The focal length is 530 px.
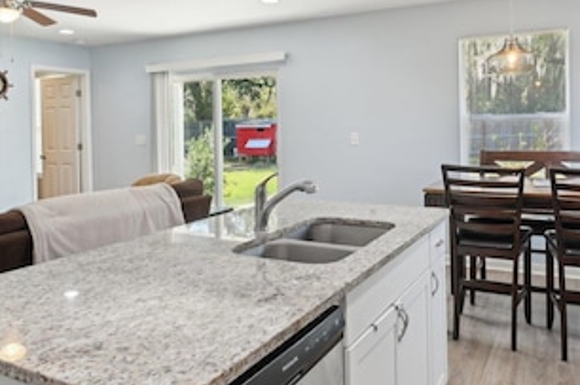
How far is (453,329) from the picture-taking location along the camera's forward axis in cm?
331

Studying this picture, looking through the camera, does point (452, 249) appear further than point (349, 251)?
Yes

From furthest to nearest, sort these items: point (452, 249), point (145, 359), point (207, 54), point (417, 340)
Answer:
1. point (207, 54)
2. point (452, 249)
3. point (417, 340)
4. point (145, 359)

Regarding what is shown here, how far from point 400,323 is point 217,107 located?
4.60m

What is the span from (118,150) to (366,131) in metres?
3.33

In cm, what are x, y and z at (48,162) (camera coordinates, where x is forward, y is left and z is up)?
(719, 333, 44)

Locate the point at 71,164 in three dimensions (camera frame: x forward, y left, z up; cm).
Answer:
(699, 293, 41)

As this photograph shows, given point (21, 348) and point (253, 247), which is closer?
point (21, 348)

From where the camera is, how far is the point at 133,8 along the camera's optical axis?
4512mm

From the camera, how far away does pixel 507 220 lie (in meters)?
3.06

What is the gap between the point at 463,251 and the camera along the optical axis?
3.14 meters

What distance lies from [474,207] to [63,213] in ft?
7.40

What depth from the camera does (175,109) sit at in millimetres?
6404

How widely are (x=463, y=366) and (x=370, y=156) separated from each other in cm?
257

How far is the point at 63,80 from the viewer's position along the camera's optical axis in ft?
22.7

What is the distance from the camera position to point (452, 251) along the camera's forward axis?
10.6 ft

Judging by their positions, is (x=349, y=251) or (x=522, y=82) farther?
(x=522, y=82)

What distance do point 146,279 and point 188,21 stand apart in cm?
423

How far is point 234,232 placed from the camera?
210cm

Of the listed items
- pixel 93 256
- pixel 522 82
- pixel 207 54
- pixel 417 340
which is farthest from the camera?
pixel 207 54

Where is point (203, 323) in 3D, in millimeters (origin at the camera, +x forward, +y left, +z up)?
(1176, 187, -273)

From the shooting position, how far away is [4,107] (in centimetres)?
571

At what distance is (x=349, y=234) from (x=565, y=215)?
136cm
